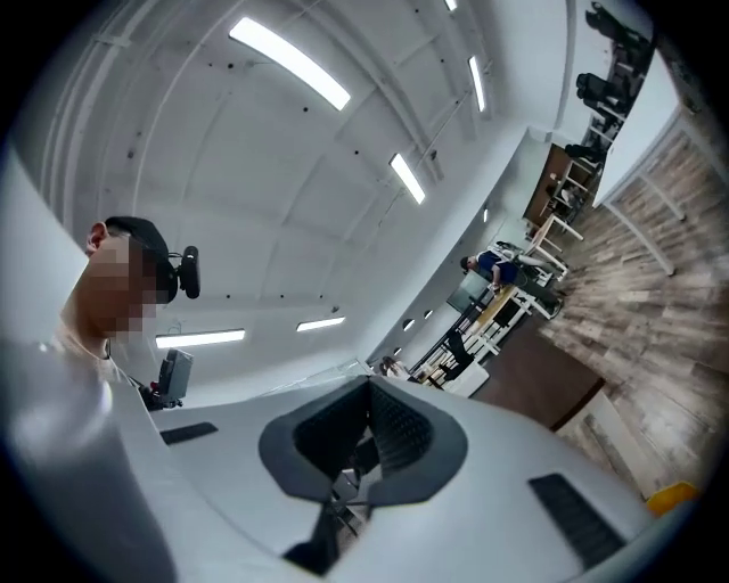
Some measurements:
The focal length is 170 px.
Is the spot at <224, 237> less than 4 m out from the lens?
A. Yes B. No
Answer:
A
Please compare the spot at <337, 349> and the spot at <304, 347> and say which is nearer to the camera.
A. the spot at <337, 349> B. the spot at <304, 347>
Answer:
B
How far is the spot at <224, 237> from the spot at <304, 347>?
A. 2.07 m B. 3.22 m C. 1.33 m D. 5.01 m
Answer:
B
